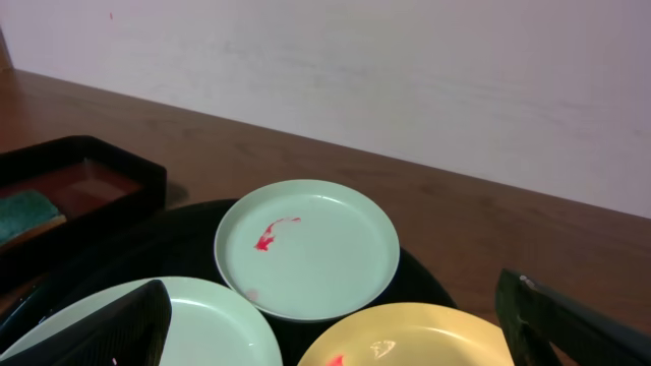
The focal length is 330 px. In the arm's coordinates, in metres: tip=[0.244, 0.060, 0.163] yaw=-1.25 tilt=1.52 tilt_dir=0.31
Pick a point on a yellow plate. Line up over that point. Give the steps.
Yellow plate: at (405, 333)
Where the gripper would land: below the picture
Gap right in the picture ≈ 0.086 m
Gap up in the picture ≈ 0.114 m
Picture right, in the arm's axes = (cos(yaw), sin(yaw)) = (cos(-1.25), sin(-1.25)) = (0.315, -0.949)
Picture up, in the arm's axes = (-sin(yaw), cos(yaw)) = (0.949, 0.315)
Move = gap right × picture right + gap up × picture up = 0.086 × (0.315, -0.949) + 0.114 × (0.949, 0.315) = (0.135, -0.046) m
New position = tip + move = (0.244, 0.060) + (0.135, -0.046) = (0.379, 0.014) m
Distance to move = √(0.135² + (-0.046)²) = 0.143 m
Already lined up (within 0.02 m)? 0.143 ≥ 0.02, so no
